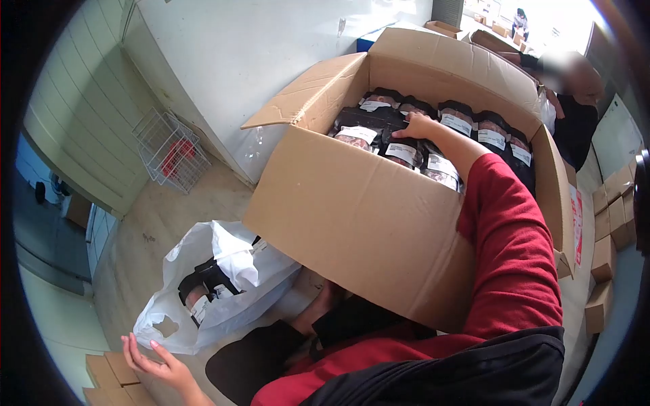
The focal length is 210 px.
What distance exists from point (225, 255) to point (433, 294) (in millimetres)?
316

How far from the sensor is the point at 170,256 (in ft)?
1.092

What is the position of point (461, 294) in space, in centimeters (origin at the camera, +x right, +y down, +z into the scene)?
(19.0, 13.4, 24.3)

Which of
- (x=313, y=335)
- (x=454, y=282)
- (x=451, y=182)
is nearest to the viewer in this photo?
(x=454, y=282)

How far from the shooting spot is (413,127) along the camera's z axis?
0.408 metres

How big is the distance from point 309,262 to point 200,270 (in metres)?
0.454

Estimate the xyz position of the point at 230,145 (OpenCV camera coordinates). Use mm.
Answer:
(-309, -176, 565)

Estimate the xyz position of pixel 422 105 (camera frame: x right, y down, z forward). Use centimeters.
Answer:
(28.5, -31.3, 56.6)

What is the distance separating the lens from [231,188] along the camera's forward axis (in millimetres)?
820

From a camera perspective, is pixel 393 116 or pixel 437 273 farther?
pixel 393 116

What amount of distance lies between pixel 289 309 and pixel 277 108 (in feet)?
1.886

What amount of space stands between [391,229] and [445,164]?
0.790 feet

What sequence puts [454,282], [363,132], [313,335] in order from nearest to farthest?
[454,282] < [363,132] < [313,335]

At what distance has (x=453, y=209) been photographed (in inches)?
10.95

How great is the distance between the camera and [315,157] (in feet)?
1.119

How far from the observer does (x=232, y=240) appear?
0.992 ft

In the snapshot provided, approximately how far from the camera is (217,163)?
0.878 m

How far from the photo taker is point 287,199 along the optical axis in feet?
1.122

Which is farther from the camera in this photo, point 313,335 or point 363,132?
point 313,335

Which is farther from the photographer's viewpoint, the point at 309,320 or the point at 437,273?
the point at 309,320

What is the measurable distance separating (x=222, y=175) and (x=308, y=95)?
62.7 centimetres

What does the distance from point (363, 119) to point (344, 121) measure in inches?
2.07

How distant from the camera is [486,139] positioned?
0.437 meters
